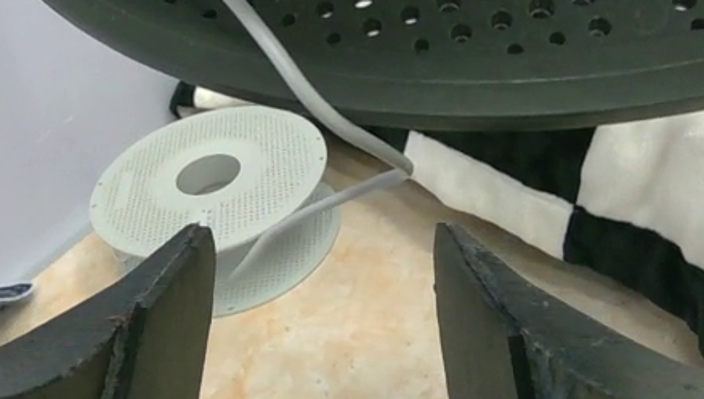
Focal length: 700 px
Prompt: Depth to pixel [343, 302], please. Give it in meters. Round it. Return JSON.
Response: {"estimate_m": 0.53}

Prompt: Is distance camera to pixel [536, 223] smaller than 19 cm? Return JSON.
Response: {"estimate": false}

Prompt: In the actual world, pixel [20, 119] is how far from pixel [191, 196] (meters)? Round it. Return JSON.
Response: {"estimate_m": 0.19}

